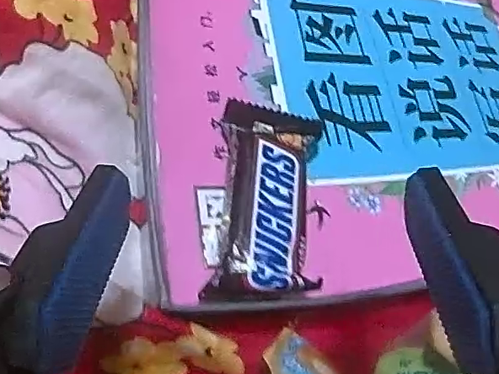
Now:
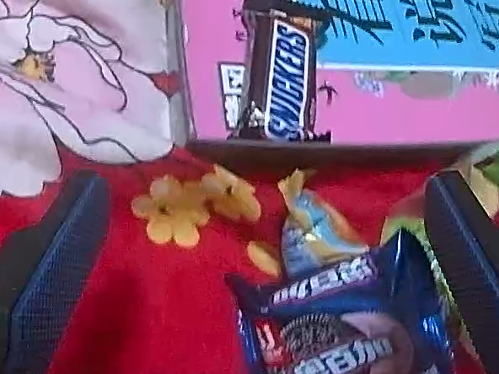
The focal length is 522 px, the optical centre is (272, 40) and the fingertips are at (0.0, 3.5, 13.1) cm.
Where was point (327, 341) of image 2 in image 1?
out of view
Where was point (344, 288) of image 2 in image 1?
out of view
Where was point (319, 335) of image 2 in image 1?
out of view
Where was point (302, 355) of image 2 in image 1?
out of view
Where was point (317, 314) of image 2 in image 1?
out of view
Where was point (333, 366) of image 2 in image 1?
out of view
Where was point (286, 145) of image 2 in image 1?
[271, 301]
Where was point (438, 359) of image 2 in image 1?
out of view
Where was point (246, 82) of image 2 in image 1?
[227, 215]
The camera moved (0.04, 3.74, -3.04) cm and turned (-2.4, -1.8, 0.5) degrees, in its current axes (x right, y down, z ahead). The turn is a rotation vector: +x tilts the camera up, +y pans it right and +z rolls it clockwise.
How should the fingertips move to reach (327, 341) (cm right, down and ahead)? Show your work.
Same point in image 1: out of view, so can't triangulate
Depth ≈ 14.0 cm
Right of the camera ≈ 1.7 cm
Down from the camera ≈ 9.2 cm
From the fingertips = (right, down, depth) - fingertips = (1.7, 9.2, 14.0) - (0.0, 3.5, 13.1) = (1.7, 5.7, 0.9) cm
Would the fingertips close on that exact spot? no
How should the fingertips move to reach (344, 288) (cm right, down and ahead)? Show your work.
Same point in image 1: out of view, so can't triangulate
Depth ≈ 14.5 cm
Right of the camera ≈ 2.2 cm
Down from the camera ≈ 7.5 cm
From the fingertips = (right, down, depth) - fingertips = (2.2, 7.5, 14.5) - (0.0, 3.5, 13.1) = (2.2, 4.0, 1.4) cm
Would the fingertips close on that exact spot? no
